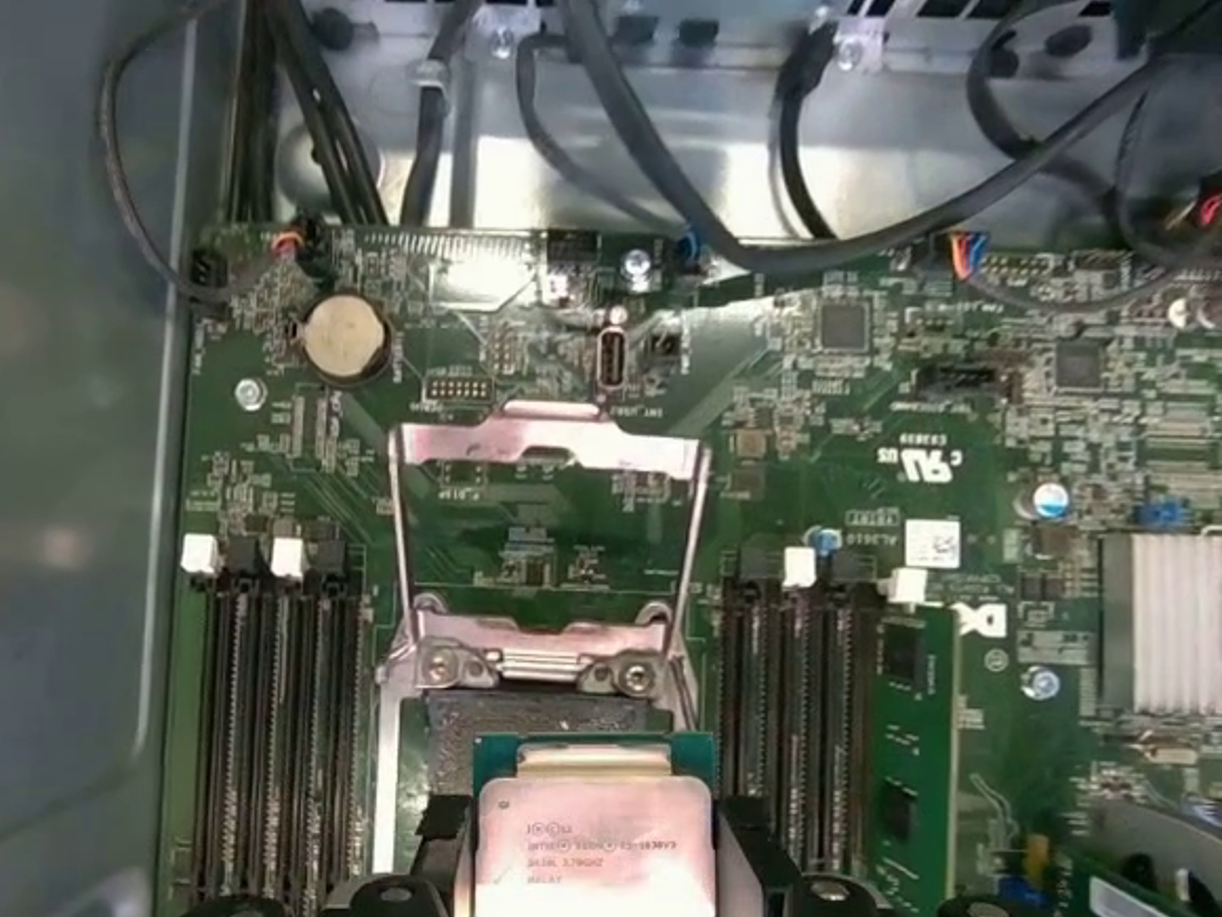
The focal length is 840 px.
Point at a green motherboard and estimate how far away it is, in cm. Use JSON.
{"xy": [907, 438], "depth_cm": 20.3}
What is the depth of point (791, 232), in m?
0.220
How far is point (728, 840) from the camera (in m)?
0.142
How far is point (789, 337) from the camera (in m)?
0.206
